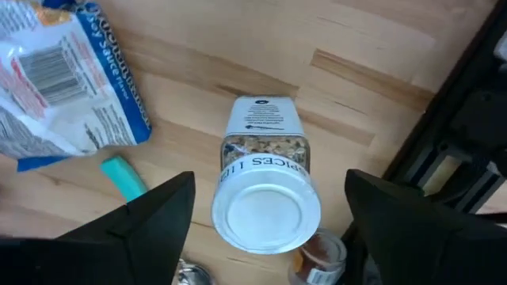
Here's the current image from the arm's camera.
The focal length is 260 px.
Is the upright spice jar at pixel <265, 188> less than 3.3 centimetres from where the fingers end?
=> Yes.
